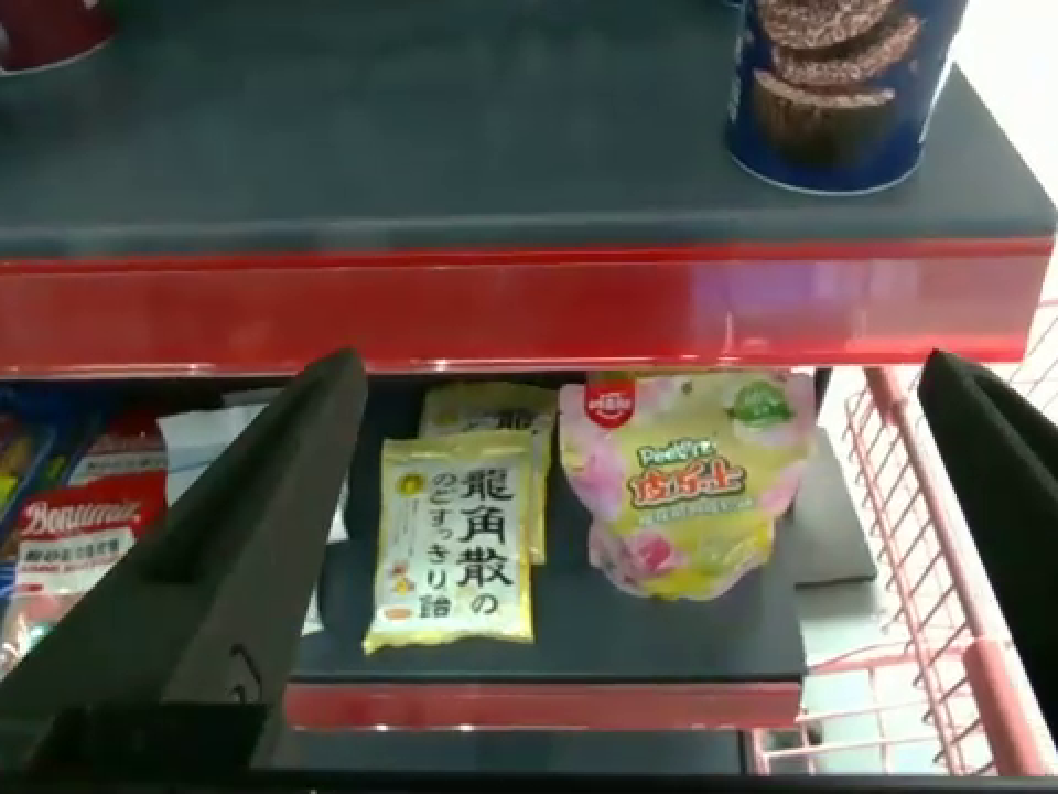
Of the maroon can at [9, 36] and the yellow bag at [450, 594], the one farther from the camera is the yellow bag.
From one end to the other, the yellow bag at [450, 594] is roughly 17.5 cm.
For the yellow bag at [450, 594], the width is 12.1 cm.
